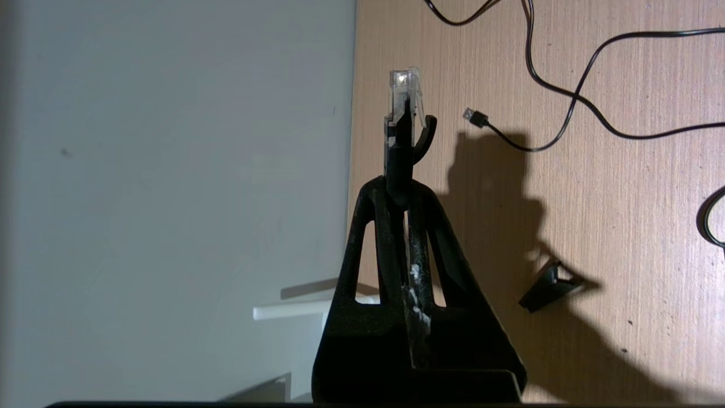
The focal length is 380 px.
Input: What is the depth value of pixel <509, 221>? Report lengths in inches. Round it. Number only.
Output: 17
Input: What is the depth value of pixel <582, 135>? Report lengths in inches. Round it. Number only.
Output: 15
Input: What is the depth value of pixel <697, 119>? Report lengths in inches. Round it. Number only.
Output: 13
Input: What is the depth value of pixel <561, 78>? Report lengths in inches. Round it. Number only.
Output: 16
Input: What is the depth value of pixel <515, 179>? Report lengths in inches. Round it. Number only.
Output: 17
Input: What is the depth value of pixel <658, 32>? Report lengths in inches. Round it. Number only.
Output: 13
